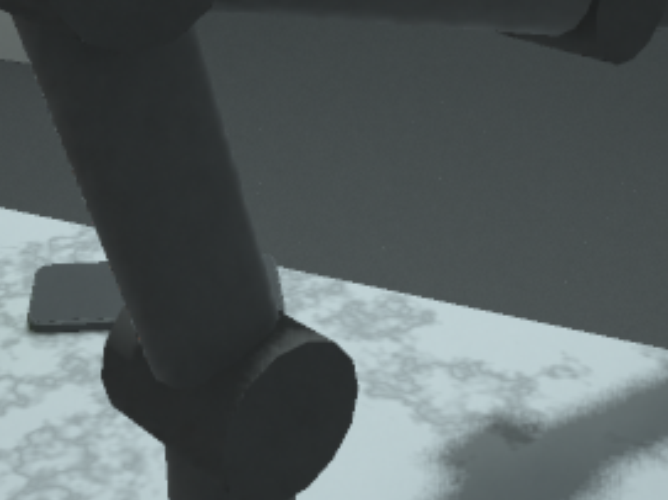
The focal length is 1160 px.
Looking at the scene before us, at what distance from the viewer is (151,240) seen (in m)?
0.290

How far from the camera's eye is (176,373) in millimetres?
323

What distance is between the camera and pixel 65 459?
558 mm

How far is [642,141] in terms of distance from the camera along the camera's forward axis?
2857 mm

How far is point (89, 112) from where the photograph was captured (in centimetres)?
26.7

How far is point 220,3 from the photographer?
29.6 centimetres

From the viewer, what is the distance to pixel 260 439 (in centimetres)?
32.6
